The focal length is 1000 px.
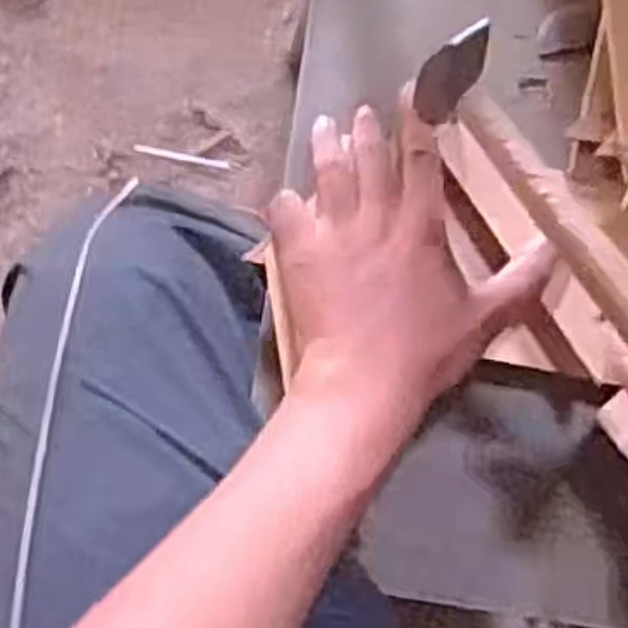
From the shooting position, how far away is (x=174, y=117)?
103.0 cm

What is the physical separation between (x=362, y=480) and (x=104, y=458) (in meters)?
0.122

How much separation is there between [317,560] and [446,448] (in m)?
0.154

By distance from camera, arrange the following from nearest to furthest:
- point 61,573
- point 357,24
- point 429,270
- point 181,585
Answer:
1. point 181,585
2. point 61,573
3. point 429,270
4. point 357,24

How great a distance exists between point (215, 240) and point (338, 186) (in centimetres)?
8.5

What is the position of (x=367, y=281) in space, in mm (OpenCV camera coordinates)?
(25, -17, 516)

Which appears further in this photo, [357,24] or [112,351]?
[357,24]

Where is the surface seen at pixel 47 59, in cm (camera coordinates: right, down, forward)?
(-28.0, -26.8, 101.3)

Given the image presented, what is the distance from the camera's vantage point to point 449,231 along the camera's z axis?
0.563 m

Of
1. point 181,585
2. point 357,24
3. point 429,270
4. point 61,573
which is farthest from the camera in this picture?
point 357,24

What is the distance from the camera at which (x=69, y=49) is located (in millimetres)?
1016

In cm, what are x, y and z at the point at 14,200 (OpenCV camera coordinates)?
(-30.9, -11.6, 100.5)

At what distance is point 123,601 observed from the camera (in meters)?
0.406

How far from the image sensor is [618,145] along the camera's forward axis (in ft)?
1.827

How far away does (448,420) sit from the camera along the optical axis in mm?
584

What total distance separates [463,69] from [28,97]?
2.247 feet

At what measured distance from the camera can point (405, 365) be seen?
0.495m

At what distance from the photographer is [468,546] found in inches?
21.73

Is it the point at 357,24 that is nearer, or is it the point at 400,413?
the point at 400,413

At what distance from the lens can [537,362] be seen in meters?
0.573

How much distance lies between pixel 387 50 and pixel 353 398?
0.232m

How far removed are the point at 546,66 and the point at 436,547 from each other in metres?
0.280
